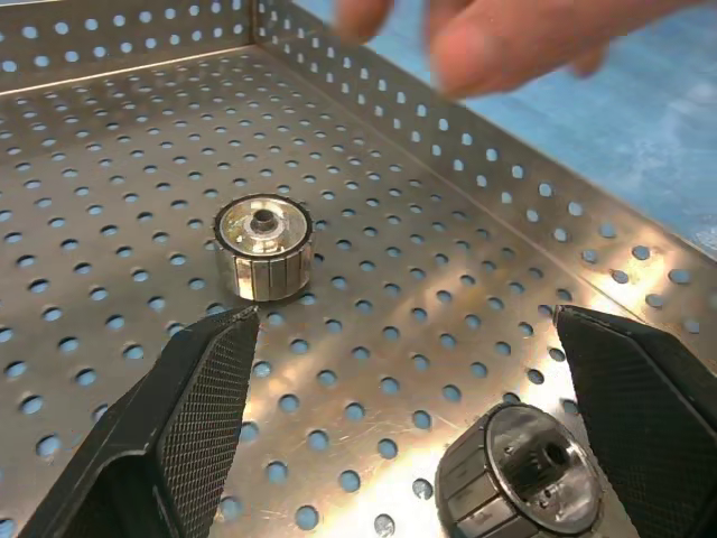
9.3 cm: is the point at [362, 507] farther than that from the camera? Yes or no?
yes
What's the camera's distance to the point at [77, 94]? A rough figure will do.
29 cm
Distance from camera: which is greater, the point at [193, 419] or the point at [112, 45]?
the point at [112, 45]
From the camera's point of view, is the point at [57, 39] more than 60 cm away? Yes or no?
no
Work out how far the point at [154, 401] is from the camera's viewpoint. A rough figure will do.
6 cm
From this vantage point, how far off is the point at [437, 416]? A rough figure will do.
18 cm
